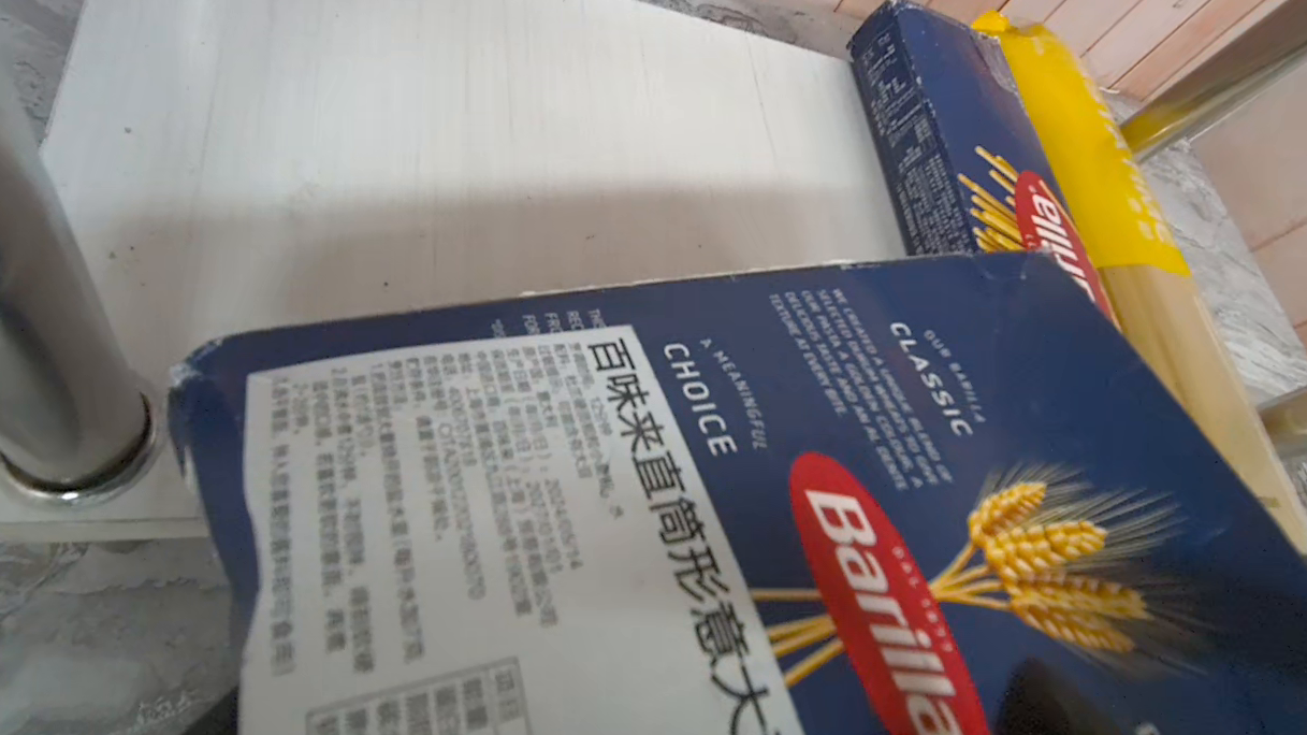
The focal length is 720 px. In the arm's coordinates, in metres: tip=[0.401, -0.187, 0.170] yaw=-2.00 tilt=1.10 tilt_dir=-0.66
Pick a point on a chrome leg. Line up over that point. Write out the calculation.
Chrome leg: at (4, 254)
Spot straight below the gripper: (648, 699)
Gap right in the image ≈ -0.086 m
Gap up in the image ≈ 0.042 m
Image right, in the arm's axes = (cos(yaw), sin(yaw)) = (cos(-2.00), sin(-2.00)) = (-0.416, -0.909)
Image up, in the arm's axes = (-sin(yaw), cos(yaw)) = (0.909, -0.416)
Move = gap right × image right + gap up × image up = -0.086 × (-0.416, -0.909) + 0.042 × (0.909, -0.416) = (0.074, 0.061) m
Target = tip + move = (0.401, -0.187) + (0.074, 0.061) = (0.475, -0.126) m
Distance to move = √(0.074² + 0.061²) = 0.096 m
Lined up already (within 0.02 m)? 0.096 ≥ 0.02, so no
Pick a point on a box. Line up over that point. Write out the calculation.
Box: at (751, 580)
Spot straight below the gripper: (648, 699)
Gap right in the image ≈ 0.013 m
Gap up in the image ≈ 0.013 m
Image right, in the arm's axes = (cos(yaw), sin(yaw)) = (cos(-2.00), sin(-2.00)) = (-0.416, -0.909)
Image up, in the arm's axes = (-sin(yaw), cos(yaw)) = (0.909, -0.416)
Move = gap right × image right + gap up × image up = 0.013 × (-0.416, -0.909) + 0.013 × (0.909, -0.416) = (0.006, -0.017) m
Target = tip + move = (0.401, -0.187) + (0.006, -0.017) = (0.407, -0.204) m
Distance to move = √(0.006² + (-0.017)²) = 0.018 m
Lined up already (within 0.02 m)? 0.018 < 0.02, so yes
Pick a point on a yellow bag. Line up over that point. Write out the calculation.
Yellow bag: at (1072, 119)
Spot straight below the gripper: (648, 699)
Gap right in the image ≈ 0.245 m
Gap up in the image ≈ 0.245 m
Image right, in the arm's axes = (cos(yaw), sin(yaw)) = (cos(-2.00), sin(-2.00)) = (-0.416, -0.909)
Image up, in the arm's axes = (-sin(yaw), cos(yaw)) = (0.909, -0.416)
Move = gap right × image right + gap up × image up = 0.245 × (-0.416, -0.909) + 0.245 × (0.909, -0.416) = (0.121, -0.325) m
Target = tip + move = (0.401, -0.187) + (0.121, -0.325) = (0.522, -0.512) m
Distance to move = √(0.121² + (-0.325)²) = 0.347 m
Lined up already (within 0.02 m)? 0.347 ≥ 0.02, so no
